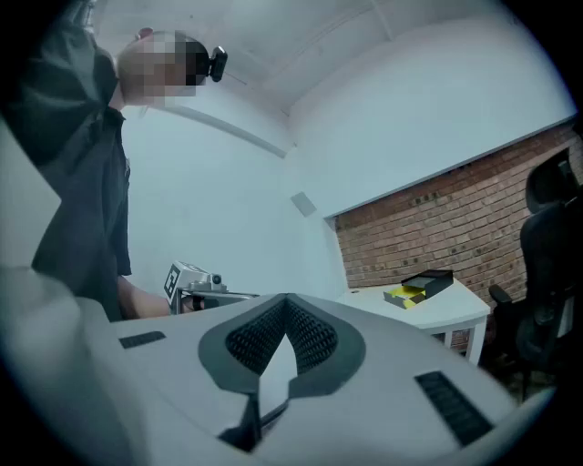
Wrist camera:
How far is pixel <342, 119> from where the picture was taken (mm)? From where the picture was taken, pixel <342, 119> is about 1091 mm away.
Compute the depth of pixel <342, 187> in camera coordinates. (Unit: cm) The camera sees pixel <342, 187> at a depth of 110.3 cm.
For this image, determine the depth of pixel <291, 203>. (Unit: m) Relative to the camera, pixel <291, 203> sits at a depth of 1.230 m.
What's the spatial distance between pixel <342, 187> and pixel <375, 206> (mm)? The distance from pixel <342, 187> to pixel <375, 206> is 325 mm.
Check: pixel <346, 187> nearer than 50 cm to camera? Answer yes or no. no
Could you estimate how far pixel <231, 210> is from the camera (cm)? The z-distance from the camera to pixel <231, 210> is 81.1 cm.
